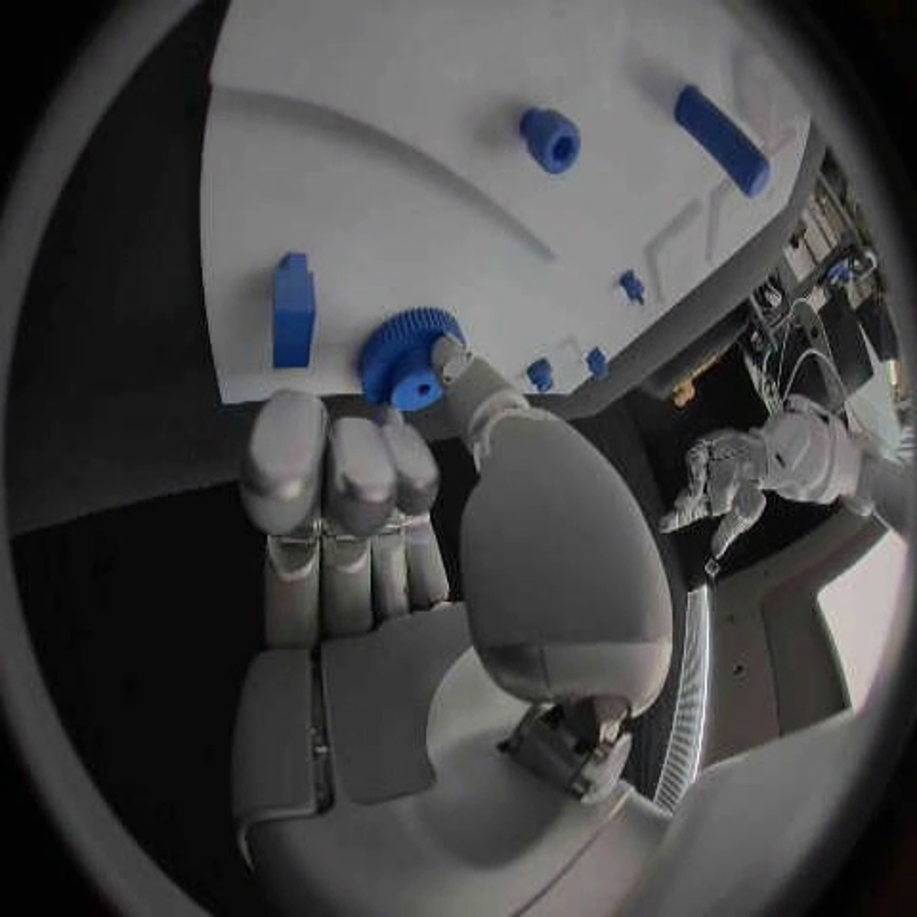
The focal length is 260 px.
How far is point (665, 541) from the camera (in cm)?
172.4
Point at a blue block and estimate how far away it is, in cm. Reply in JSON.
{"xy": [291, 312], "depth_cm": 5.9}
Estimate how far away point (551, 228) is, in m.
0.094
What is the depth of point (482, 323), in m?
0.143
